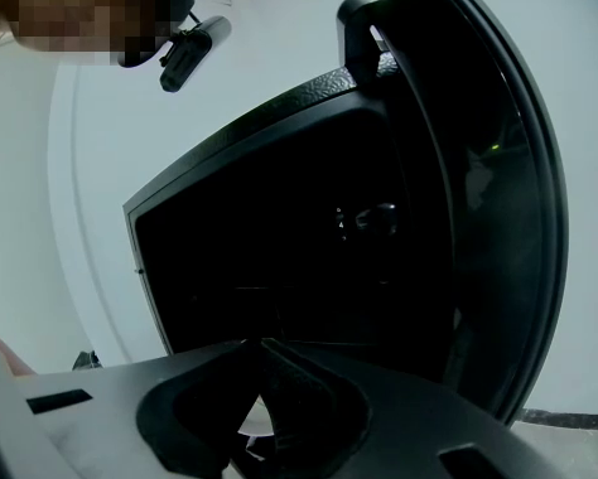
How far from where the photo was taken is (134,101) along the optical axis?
1.543 ft

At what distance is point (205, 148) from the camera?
14.4cm

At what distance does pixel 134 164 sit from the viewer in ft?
1.60

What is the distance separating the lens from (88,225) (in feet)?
1.27

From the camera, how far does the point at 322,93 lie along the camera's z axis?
0.344ft

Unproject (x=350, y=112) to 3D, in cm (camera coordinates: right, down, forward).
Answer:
(3.3, -7.6, 10.6)

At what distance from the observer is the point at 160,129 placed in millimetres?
490

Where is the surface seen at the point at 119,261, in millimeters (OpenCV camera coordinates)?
(-579, 69, 449)

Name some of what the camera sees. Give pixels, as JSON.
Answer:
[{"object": "fridge door", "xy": [485, 182]}]

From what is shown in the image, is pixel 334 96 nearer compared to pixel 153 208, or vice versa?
pixel 334 96

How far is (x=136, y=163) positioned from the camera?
1.616 feet

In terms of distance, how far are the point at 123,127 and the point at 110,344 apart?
0.81m

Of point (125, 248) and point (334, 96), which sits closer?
point (334, 96)

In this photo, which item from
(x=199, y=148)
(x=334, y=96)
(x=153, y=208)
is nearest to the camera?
(x=334, y=96)

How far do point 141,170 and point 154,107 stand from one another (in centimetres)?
24.3

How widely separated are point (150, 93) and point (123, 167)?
30.8 cm

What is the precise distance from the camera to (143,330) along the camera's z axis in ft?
1.55

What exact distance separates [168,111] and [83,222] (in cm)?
48.2
